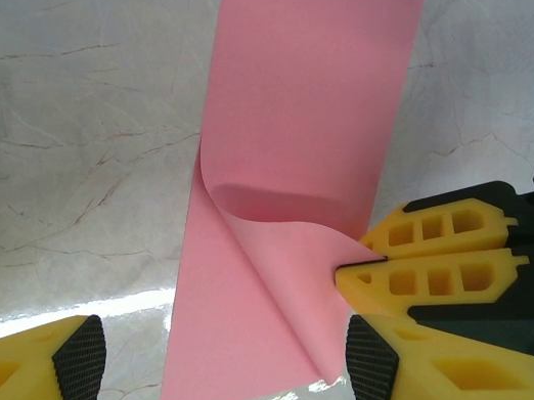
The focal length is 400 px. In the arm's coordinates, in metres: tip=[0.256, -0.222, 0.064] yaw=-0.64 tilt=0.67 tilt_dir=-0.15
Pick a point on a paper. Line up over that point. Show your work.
Paper: pixel (309, 90)
Spot straight below the gripper: (139, 272)
Offset right in the image ≈ 0.073 m
Offset up in the image ≈ 0.059 m
Image right, in the arm's axes = (cos(yaw), sin(yaw)) = (cos(-0.64), sin(-0.64)) = (0.802, -0.597)
Image up, in the arm's axes = (-sin(yaw), cos(yaw)) = (0.597, 0.802)
Move = offset right × image right + offset up × image up = 0.073 × (0.802, -0.597) + 0.059 × (0.597, 0.802) = (0.094, 0.004) m
New position = tip + move = (0.256, -0.222) + (0.094, 0.004) = (0.350, -0.218) m
Length of the move = √(0.094² + 0.004²) = 0.094 m
Lined up to begin with (within 0.02 m)? 0.094 ≥ 0.02, so no
